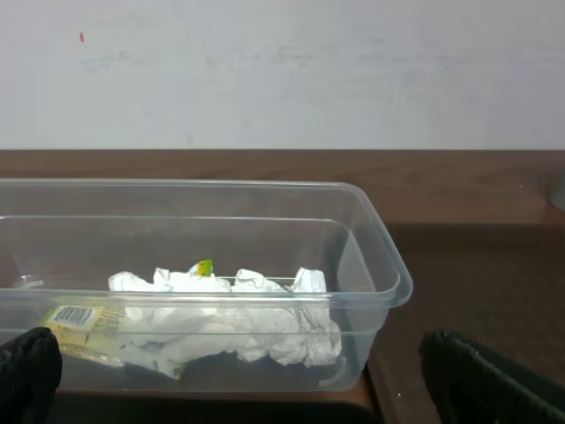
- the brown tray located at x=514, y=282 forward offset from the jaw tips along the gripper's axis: 21.9 centimeters.
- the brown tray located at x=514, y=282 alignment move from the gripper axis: Right 25.7 centimeters / down 14.1 centimeters.
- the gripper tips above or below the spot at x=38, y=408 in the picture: Above.
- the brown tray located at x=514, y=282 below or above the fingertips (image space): Above.
